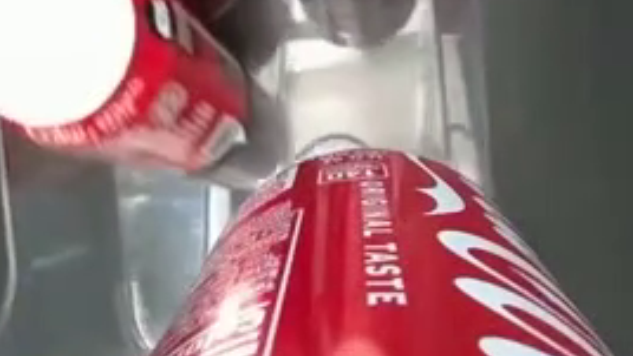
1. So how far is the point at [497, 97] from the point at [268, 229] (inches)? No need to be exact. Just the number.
9
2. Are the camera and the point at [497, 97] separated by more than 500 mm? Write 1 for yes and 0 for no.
0
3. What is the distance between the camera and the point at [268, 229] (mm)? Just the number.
115
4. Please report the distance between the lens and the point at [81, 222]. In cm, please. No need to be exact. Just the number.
35
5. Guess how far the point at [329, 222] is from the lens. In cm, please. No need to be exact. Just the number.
11
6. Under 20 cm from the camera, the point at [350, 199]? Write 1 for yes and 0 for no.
1
